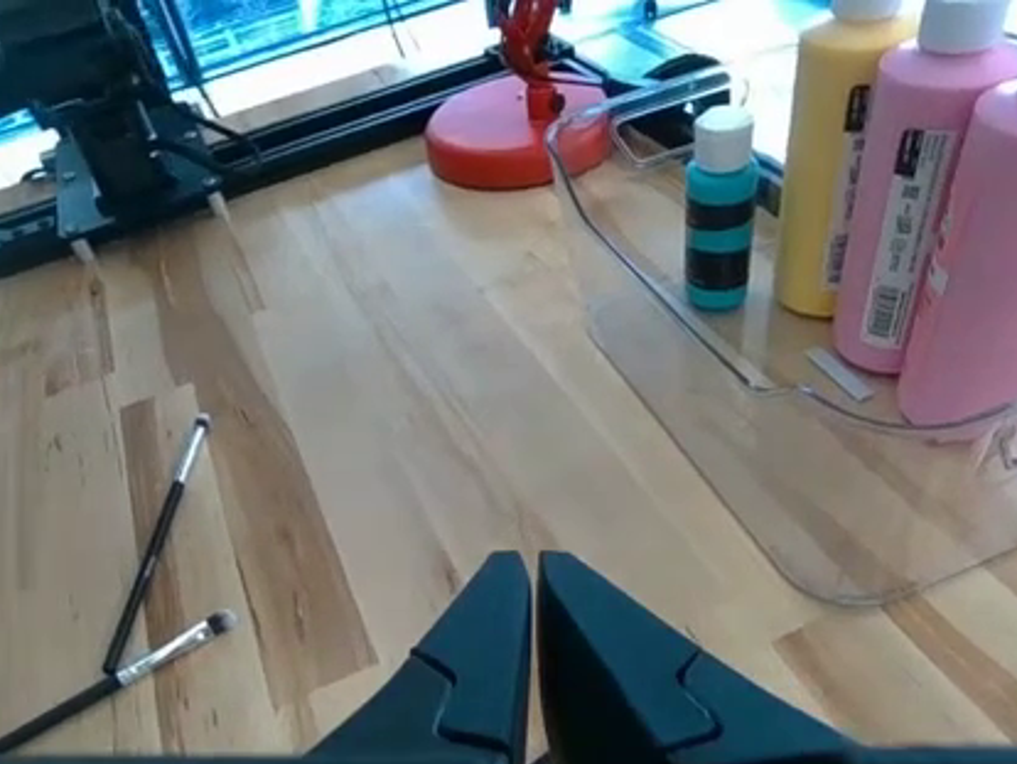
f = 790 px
Would you need to add to the tiny bottle located at <720, 175>'s x-coordinate to reach the centre's x? Answer: No
Where would you grab the yellow bottle located at <846, 45>, its left or right side, to pull it in toward the middle of the image? Answer: Left
